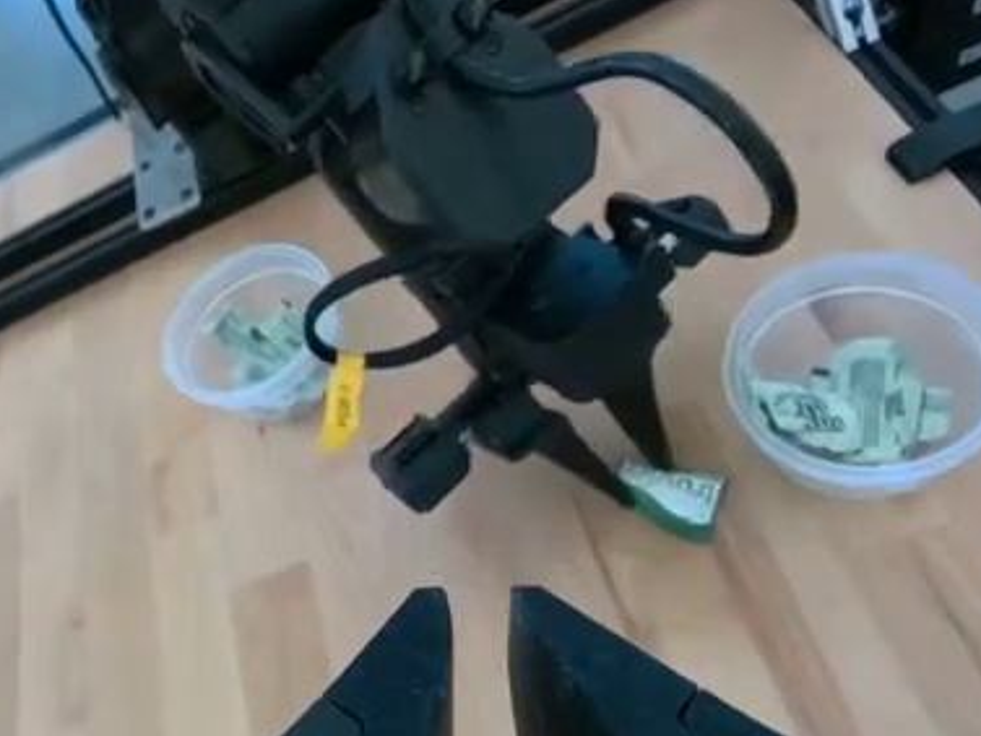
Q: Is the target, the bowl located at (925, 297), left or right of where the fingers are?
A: From what I can see, right.
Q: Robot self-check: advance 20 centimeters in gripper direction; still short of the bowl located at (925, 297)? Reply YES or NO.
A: YES
